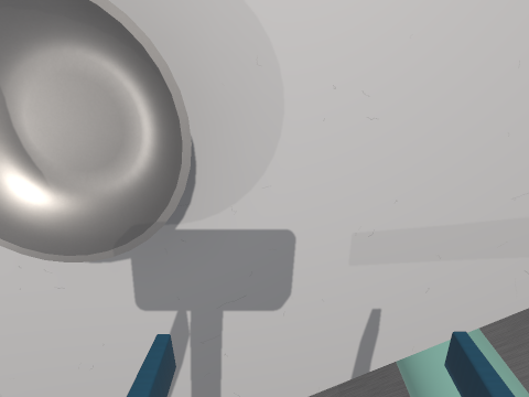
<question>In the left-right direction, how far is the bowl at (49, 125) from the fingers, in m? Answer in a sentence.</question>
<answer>The sideways correction needed to align the end effector with the bowl at (49, 125) is 0.097 meters left.</answer>
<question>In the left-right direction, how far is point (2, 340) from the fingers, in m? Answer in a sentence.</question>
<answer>The sideways correction needed to align the end effector with point (2, 340) is 0.149 meters left.</answer>
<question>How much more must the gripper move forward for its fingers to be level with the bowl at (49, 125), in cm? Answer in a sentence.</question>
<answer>Along where the gripper points, the separation between its tips and the bowl at (49, 125) is 4.9 centimeters.</answer>
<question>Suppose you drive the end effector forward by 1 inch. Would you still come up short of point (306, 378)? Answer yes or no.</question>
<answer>yes</answer>
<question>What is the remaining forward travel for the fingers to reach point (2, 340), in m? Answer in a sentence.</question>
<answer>In the pointing direction, the distance still to close between the jaws and point (2, 340) is 0.050 meters.</answer>
